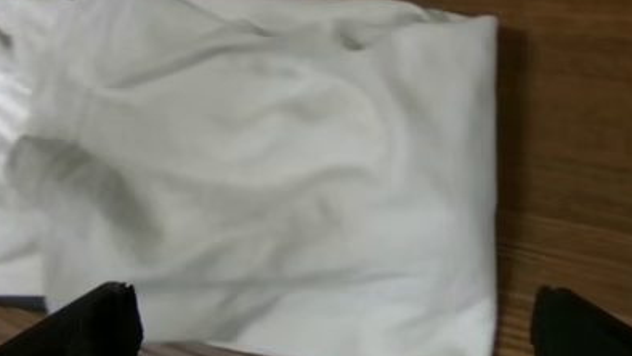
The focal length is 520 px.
Operator: how much to nudge the hand left or right for the white cloth at pixel column 249, row 173
Measure in centimetres. Number only. Count right as positive.
Robot: -4.1
Operator: Compute the distance along the gripper's forward axis from the finger tips to the white cloth at pixel column 249, row 173. Measure in centimetres. Number only.
Robot: 14.1
